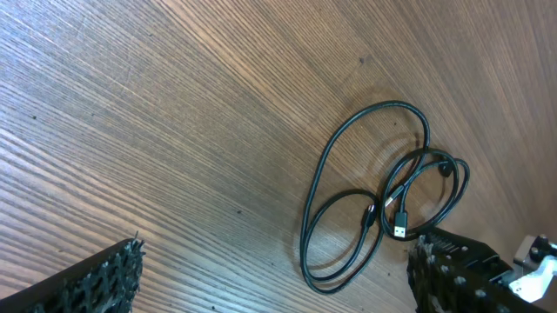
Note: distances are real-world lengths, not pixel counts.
The distance from point (331, 13) to point (499, 245) is 0.514 metres.
The distance separating point (362, 177) and point (64, 245) is roughly 0.275 metres.
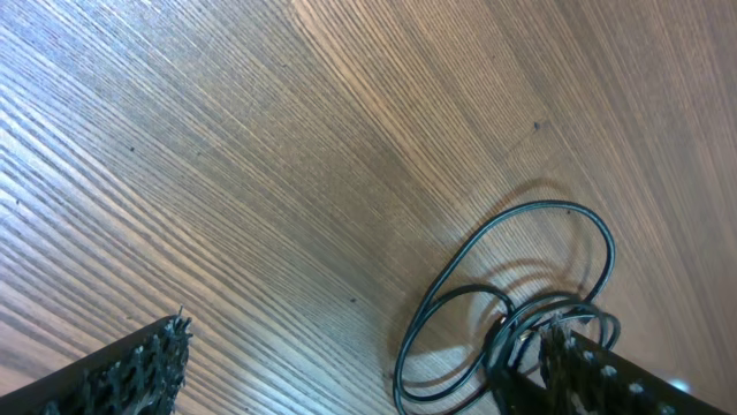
The distance from point (85, 226) to point (697, 58) is 0.446 metres.
The distance separating point (540, 223) and point (579, 251) is roughly 0.058 metres.
